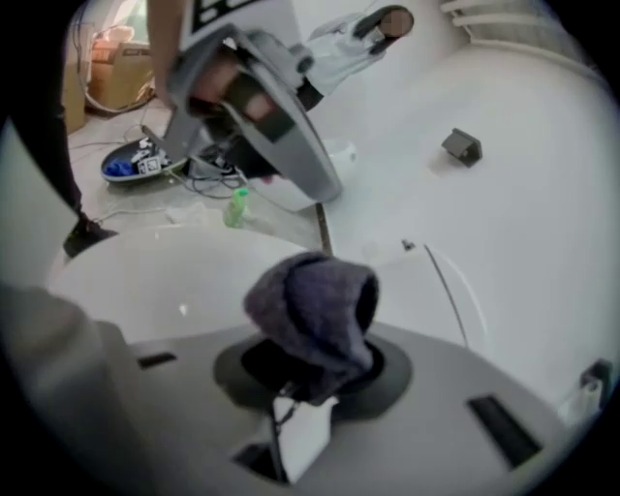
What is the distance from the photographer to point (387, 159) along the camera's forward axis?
880 mm

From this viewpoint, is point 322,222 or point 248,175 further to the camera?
point 322,222

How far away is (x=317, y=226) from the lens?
1201 millimetres

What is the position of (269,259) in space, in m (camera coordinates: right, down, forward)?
(-0.058, 0.019, 0.194)

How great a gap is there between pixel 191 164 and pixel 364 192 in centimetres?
106.4

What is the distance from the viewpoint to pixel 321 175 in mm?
88

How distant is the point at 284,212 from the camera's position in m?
1.014

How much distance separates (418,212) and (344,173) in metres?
0.469

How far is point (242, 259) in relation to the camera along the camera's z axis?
0.562ft

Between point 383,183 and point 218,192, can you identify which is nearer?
point 218,192

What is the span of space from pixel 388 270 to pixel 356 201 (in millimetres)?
776

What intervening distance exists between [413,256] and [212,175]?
100.5cm

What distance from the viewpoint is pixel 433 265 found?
272mm

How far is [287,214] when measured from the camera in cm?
102.5

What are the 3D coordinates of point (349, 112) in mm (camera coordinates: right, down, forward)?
(359, -1297, 1118)

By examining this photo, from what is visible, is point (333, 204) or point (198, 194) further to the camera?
point (333, 204)

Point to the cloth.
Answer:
(315,308)

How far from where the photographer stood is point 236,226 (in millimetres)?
669
